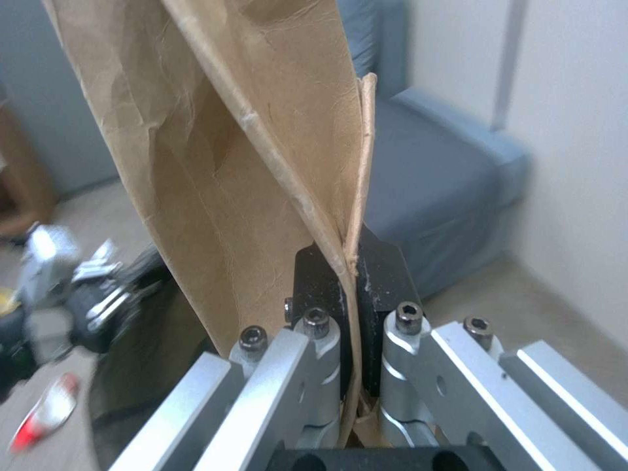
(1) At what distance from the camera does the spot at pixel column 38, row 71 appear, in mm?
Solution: It's about 1314mm away.
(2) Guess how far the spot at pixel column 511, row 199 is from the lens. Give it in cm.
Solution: Estimated at 78.1cm.
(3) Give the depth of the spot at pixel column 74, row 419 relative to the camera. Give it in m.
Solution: 0.808m or so.
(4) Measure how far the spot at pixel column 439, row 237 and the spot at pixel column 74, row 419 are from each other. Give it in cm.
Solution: It comes to 97.4cm.
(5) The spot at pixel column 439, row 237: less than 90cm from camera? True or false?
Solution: true
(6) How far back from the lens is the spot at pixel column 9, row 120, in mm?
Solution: Around 1347mm.
